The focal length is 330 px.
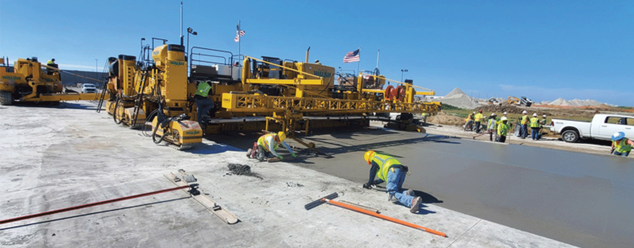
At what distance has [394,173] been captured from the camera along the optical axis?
18.2 ft

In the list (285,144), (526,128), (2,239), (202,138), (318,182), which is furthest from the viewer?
(526,128)

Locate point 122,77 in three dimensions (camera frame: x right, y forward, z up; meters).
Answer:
(-8.66, 14.57, 2.09)

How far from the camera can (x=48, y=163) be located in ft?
23.4

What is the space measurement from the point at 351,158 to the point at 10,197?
23.2ft

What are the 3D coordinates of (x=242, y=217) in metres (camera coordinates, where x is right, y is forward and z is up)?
(-1.09, 4.77, -1.35)

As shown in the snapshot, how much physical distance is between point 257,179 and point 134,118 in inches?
326

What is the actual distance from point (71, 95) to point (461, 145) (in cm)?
2434

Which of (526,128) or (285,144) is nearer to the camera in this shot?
(285,144)

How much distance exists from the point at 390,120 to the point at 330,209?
13.3 m

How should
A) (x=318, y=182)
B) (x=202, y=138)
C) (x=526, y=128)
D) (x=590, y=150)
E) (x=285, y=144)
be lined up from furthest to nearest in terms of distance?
1. (x=526, y=128)
2. (x=590, y=150)
3. (x=202, y=138)
4. (x=285, y=144)
5. (x=318, y=182)

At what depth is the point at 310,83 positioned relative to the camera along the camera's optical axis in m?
10.3

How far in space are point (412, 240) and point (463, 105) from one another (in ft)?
204

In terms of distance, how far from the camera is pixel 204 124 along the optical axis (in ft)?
36.7

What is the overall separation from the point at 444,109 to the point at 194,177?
50.1 m

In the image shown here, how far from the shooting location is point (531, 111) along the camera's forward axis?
40.1 m

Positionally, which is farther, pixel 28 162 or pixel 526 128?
pixel 526 128

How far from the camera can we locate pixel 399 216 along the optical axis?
5023 mm

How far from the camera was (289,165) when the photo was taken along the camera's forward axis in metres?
8.02

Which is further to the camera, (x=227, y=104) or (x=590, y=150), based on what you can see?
(x=590, y=150)

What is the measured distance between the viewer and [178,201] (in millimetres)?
5234

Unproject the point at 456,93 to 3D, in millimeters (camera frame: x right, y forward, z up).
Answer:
(32647, 76312, 7107)

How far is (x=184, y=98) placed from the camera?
10.3 meters
